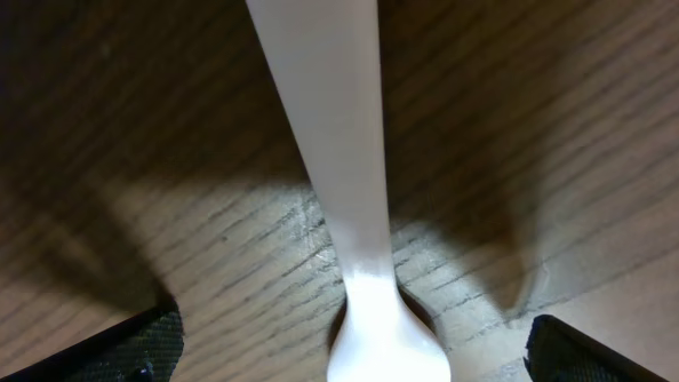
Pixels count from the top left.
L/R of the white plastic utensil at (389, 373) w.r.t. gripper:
right
